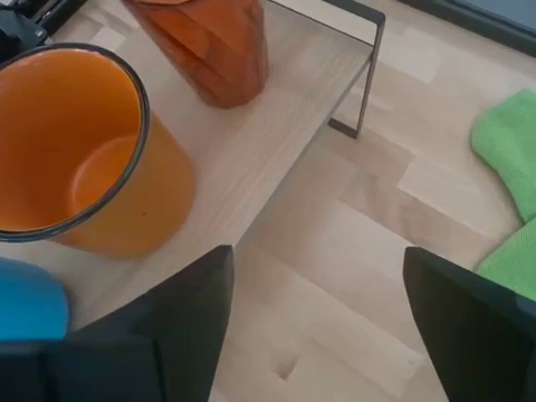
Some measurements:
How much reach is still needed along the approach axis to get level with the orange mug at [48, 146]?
13.5 cm
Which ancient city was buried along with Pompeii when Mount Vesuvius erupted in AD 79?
Herculaneum
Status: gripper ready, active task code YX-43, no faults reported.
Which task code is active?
YX-43
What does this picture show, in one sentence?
It shows a robot gripper's dark fingers above a wooden surface, near a small shelf holding colorful cups and a green cloth on the right.
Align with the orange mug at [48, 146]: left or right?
left
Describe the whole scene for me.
An orange cup with a black rim stands on a light wooden shelf with a metal leg, next to a faceted reddish-orange container and part of something blue. The shelf sits on a wood-patterned surface, with a green cloth lying off to the right. Two dark gripper fingers reach in from the bottom of the view.
